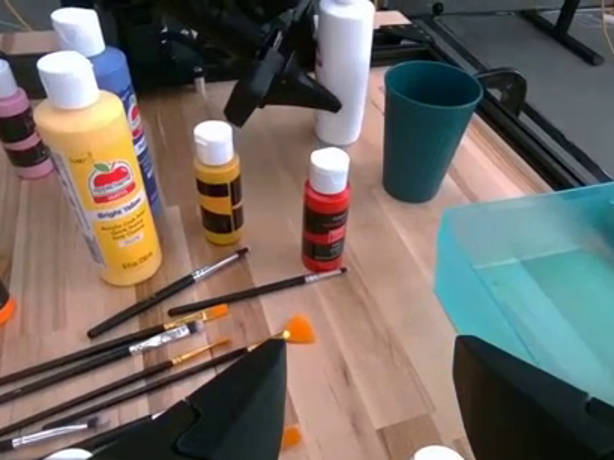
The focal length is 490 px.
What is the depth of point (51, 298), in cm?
35.5
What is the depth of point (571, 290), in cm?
40.0
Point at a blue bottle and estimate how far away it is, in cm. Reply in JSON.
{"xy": [77, 29], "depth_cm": 30.3}
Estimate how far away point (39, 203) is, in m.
0.42
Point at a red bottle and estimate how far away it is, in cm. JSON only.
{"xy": [328, 187], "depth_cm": 33.3}
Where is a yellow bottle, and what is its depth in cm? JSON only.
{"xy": [80, 118], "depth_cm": 27.2}
